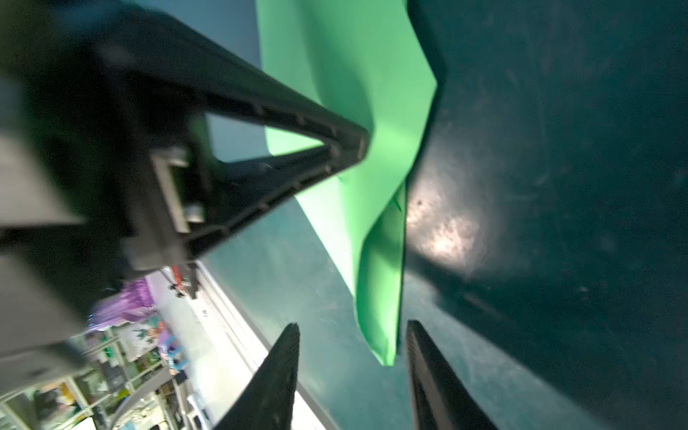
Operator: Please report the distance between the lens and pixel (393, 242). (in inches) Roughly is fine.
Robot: Its depth is about 4 in.
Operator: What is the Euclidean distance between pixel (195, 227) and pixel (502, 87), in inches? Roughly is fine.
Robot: It's about 4 in.
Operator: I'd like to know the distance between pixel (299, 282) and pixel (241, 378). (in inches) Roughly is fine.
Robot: I get 10 in.
